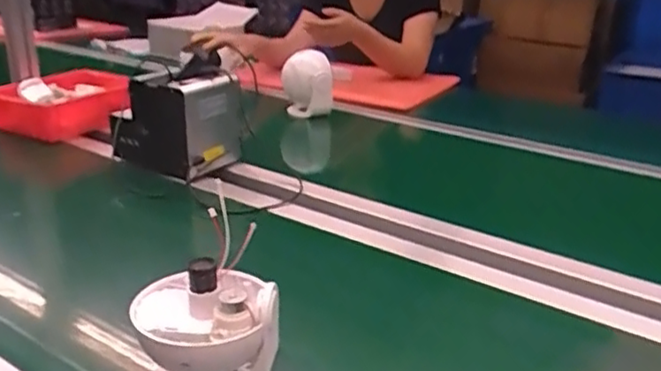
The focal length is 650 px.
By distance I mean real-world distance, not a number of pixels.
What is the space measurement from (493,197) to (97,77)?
1.142m

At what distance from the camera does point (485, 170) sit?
1.864 metres

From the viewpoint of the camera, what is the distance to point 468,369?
0.690m

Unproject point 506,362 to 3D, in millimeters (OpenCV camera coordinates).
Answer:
(187, 188, 689)

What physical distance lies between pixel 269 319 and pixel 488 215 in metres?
1.458

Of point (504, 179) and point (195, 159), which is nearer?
point (195, 159)

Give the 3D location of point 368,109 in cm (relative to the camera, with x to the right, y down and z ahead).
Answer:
(8.8, -17.9, 151.7)

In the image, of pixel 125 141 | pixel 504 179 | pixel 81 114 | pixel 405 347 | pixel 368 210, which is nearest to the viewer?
pixel 405 347

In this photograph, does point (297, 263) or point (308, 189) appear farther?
point (308, 189)

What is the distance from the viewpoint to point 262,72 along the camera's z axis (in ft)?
6.379

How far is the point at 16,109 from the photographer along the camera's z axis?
118.1cm

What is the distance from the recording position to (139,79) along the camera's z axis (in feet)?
3.464

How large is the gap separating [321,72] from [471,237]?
2.377 feet

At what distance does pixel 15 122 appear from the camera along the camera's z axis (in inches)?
49.55

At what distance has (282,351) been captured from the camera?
2.008ft

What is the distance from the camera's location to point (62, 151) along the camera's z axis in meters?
1.140

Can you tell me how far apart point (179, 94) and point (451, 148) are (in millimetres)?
1008

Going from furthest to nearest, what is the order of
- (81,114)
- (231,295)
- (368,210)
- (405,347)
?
(81,114) > (368,210) > (405,347) > (231,295)

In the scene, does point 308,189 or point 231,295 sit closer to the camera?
point 231,295

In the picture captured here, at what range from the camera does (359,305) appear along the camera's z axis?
0.769 meters

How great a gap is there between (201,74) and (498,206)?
109.4 centimetres

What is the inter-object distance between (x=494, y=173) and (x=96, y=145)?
3.732 ft

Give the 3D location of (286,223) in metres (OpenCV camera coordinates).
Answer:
(-0.060, 0.053, 0.887)
